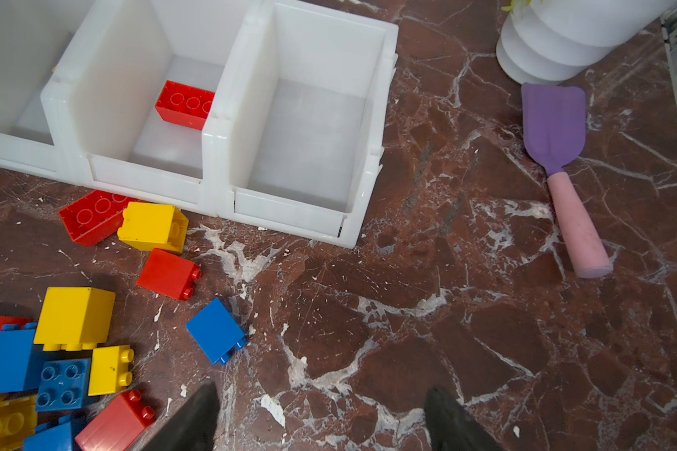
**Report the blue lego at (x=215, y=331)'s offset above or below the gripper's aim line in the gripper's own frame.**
Down: 7.9 cm.

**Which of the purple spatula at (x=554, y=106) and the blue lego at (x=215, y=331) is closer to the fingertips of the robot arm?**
The blue lego.

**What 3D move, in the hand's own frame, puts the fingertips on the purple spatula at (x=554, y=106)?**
Right: 25.6 cm, then up: 7.0 cm, then forward: 27.5 cm.

